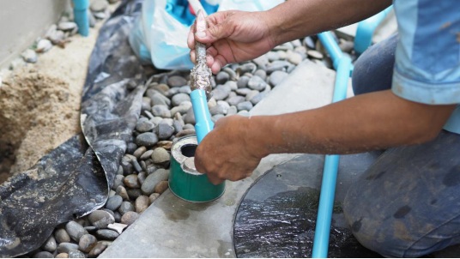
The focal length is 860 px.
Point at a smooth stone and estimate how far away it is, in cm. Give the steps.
Pixel: (154, 181)
Endpoints: (142, 191), (168, 170)
Span in pixels = √((168 - 142)² + (191 - 170)²) = 33 px
Actual span ≈ 5.0 cm
Distance = focal length · actual span / span in pixels = 860 · 5.0 / 33 = 130.3 cm
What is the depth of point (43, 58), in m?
1.502
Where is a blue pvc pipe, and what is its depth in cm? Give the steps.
Pixel: (201, 114)
Endpoints: (197, 89), (203, 137)
Span in pixels = √((203 - 197)² + (137 - 89)²) = 48 px
Actual span ≈ 6.6 cm
Distance = focal length · actual span / span in pixels = 860 · 6.6 / 48 = 118.2 cm
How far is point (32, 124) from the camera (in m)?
1.427
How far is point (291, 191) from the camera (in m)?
1.266
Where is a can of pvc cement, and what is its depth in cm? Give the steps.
Pixel: (190, 174)
Endpoints: (175, 141), (203, 201)
Span in pixels = √((203 - 175)² + (201 - 141)²) = 66 px
Actual span ≈ 9.4 cm
Distance = focal length · actual span / span in pixels = 860 · 9.4 / 66 = 122.5 cm
